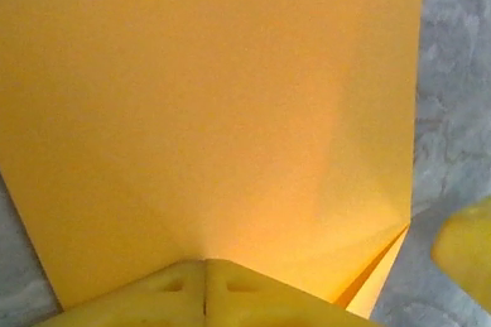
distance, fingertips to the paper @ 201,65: 44 mm
